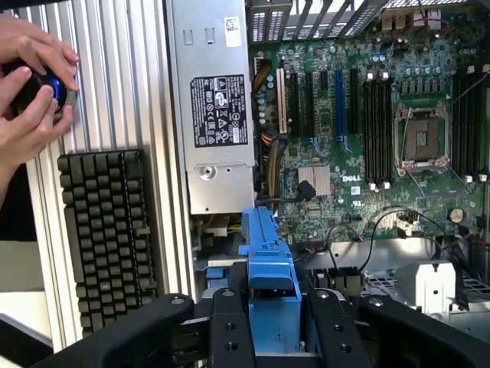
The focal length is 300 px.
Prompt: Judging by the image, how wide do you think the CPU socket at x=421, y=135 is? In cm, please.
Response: 7.6 cm.

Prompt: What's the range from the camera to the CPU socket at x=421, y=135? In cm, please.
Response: 42.6 cm.

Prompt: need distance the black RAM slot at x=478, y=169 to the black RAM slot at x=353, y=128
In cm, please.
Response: 19.0 cm.

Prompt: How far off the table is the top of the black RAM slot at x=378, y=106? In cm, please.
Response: 1.8 cm.

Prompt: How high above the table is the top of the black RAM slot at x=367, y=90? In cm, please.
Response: 2.0 cm.

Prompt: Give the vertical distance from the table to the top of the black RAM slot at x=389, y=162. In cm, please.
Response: 2.1 cm.

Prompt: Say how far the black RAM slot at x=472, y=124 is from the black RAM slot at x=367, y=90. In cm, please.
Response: 15.7 cm.

